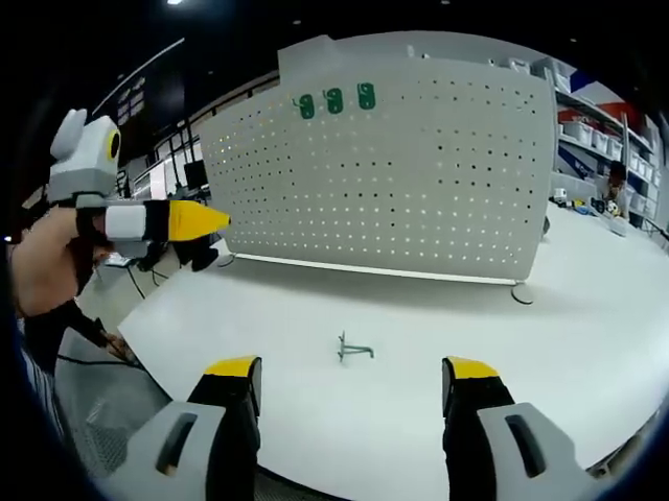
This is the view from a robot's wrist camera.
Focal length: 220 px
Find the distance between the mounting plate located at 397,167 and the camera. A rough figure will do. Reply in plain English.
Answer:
Maybe 31 cm.
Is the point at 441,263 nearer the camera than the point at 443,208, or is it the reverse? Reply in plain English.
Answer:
The point at 443,208 is in front.
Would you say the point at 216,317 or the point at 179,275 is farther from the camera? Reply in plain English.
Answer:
The farther one is the point at 179,275.
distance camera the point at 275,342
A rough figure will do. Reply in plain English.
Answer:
It's roughly 30 cm from the lens.
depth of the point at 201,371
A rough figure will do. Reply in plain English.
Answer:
I'd estimate 24 cm.
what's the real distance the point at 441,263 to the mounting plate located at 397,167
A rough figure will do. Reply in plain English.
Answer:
I'd say 18 cm.
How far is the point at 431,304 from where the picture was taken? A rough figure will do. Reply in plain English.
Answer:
About 33 cm from the camera.
